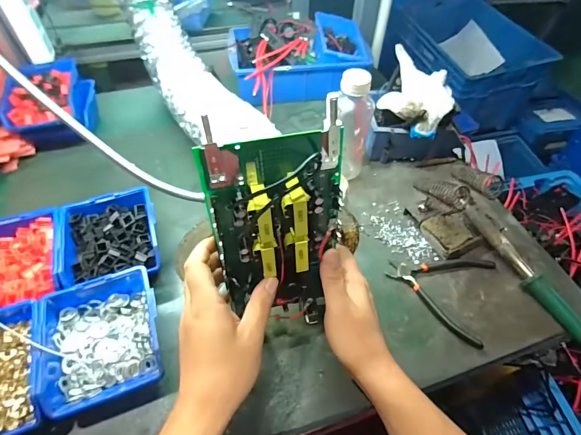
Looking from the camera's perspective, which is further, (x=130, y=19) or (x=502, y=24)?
(x=502, y=24)

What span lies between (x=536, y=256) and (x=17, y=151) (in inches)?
34.56

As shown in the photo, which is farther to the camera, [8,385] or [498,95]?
[498,95]

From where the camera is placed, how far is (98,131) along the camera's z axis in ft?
2.353

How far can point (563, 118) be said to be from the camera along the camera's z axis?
158.4cm

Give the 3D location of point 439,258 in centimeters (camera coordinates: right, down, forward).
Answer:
(22.1, 6.1, 52.6)

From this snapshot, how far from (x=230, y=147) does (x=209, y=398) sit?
207mm

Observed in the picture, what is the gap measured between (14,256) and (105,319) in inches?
6.47

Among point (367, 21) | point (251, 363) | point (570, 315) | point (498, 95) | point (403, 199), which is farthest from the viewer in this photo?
point (498, 95)

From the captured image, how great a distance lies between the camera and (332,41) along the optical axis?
0.734 m

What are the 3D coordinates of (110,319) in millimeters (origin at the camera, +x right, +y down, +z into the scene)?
(-222, 126, 437)

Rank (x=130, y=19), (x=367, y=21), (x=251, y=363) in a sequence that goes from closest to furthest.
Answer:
(x=251, y=363) < (x=130, y=19) < (x=367, y=21)

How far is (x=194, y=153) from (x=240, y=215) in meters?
0.066

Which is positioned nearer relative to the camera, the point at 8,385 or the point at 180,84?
the point at 8,385

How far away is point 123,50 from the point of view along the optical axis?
1.212 meters

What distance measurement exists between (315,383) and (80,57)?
1234 millimetres

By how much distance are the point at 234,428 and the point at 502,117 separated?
1583 mm

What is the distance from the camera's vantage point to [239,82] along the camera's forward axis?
29.35 inches

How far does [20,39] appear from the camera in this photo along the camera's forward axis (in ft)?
2.131

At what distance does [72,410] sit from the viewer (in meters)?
0.366

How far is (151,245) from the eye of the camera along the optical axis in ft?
1.547

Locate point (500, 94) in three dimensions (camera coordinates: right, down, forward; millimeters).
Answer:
(844, -493, 1425)

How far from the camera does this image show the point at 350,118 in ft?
1.758
